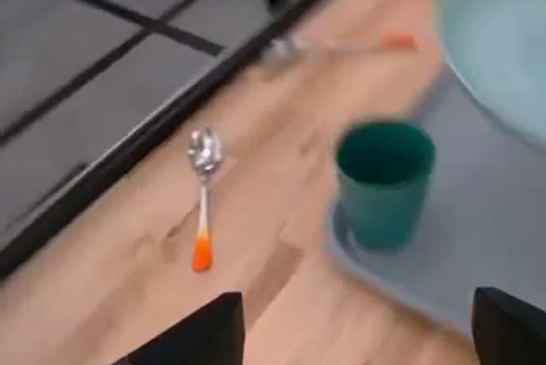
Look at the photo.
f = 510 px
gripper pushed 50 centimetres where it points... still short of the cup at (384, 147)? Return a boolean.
False
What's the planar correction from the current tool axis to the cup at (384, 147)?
5.0 centimetres to the right, 3.0 centimetres down.
